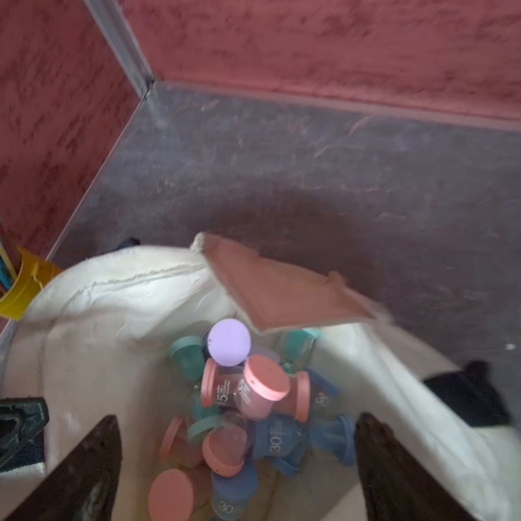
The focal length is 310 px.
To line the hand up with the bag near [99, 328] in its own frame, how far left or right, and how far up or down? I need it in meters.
0.121 m to the left, 0.084 m down
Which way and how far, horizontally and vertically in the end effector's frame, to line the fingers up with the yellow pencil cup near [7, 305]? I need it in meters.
0.289 m to the left, 0.132 m down
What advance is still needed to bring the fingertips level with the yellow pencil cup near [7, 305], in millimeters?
262 mm
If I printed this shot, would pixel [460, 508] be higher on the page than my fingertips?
no
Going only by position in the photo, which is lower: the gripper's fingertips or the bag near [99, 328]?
the gripper's fingertips
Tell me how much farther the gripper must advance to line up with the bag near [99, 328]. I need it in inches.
6.2 in
